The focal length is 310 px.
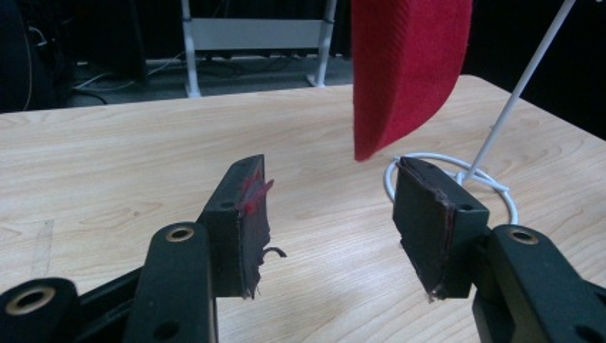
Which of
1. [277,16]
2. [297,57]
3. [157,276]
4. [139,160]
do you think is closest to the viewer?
[157,276]

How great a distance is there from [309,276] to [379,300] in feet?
0.177

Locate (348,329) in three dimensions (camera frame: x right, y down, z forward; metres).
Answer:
(0.030, 0.106, 0.208)

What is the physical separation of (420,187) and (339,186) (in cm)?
23.4

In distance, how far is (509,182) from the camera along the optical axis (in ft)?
1.200

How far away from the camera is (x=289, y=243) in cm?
25.6

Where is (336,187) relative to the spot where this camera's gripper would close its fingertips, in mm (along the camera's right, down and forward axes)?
(24, 15, 207)

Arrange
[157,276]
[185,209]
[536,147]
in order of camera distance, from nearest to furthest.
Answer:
1. [157,276]
2. [185,209]
3. [536,147]

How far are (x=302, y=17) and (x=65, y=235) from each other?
1.926m

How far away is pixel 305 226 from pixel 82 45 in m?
1.875

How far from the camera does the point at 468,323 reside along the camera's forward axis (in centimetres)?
22.1

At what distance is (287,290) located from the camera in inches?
8.83

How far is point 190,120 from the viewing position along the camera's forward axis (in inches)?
15.12

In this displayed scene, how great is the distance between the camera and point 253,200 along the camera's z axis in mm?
84

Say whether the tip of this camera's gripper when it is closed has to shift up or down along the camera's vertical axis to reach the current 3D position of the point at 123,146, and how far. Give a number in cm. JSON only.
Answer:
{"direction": "up", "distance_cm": 2.9}

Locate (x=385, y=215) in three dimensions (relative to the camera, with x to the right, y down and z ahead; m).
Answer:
(0.079, 0.041, 0.297)

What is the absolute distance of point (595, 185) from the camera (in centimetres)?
38.4

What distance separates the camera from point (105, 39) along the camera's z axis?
4.687 ft

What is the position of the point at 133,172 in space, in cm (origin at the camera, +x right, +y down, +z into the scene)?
(-16.4, 0.0, 30.0)

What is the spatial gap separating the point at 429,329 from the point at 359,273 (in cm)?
6.0

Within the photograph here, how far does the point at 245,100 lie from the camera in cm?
44.1

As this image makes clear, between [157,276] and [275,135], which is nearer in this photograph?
[157,276]

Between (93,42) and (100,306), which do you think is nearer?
(100,306)

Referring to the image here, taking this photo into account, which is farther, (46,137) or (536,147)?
(536,147)

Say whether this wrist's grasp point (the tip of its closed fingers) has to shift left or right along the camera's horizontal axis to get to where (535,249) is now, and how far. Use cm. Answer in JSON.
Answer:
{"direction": "right", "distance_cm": 3.7}

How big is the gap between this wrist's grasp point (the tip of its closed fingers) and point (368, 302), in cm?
15.1

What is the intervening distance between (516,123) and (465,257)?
528 mm
